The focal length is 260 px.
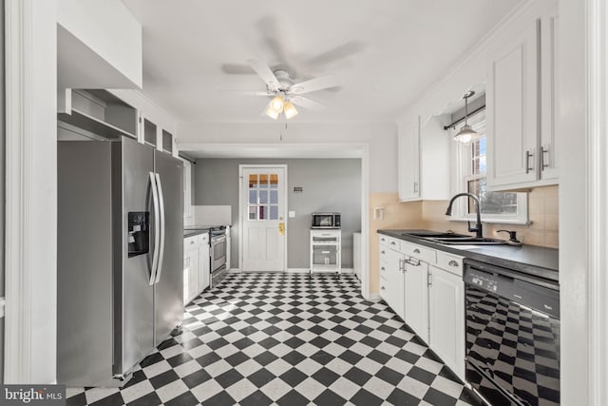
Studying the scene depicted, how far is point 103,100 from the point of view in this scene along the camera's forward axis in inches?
92.4

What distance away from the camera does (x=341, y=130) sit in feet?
11.5

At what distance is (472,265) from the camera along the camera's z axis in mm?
1578

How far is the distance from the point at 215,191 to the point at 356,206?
8.97 ft

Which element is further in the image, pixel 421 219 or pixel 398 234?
pixel 421 219

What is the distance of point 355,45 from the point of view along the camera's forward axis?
1.87 meters

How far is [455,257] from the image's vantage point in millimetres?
1755

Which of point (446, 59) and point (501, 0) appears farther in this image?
point (446, 59)

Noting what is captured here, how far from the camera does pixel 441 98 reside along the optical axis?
2.41 m

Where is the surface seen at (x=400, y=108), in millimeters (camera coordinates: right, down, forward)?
(1136, -1108, 3080)

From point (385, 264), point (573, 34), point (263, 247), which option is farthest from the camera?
point (263, 247)

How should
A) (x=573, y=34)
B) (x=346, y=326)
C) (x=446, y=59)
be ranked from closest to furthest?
(x=573, y=34), (x=446, y=59), (x=346, y=326)

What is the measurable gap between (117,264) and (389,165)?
3071mm

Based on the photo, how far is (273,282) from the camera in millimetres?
4215

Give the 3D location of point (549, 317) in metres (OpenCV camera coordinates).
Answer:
(1.05, 0.49, 1.12)

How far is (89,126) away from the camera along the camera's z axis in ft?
7.23

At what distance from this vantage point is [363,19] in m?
1.62

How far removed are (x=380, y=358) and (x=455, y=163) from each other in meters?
2.12

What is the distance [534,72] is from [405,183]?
1.84 meters

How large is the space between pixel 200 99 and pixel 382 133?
7.43 feet

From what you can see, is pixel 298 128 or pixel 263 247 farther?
pixel 263 247

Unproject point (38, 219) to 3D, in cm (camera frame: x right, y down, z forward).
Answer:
(-79, 5, 78)

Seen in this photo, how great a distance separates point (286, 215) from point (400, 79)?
10.4 ft
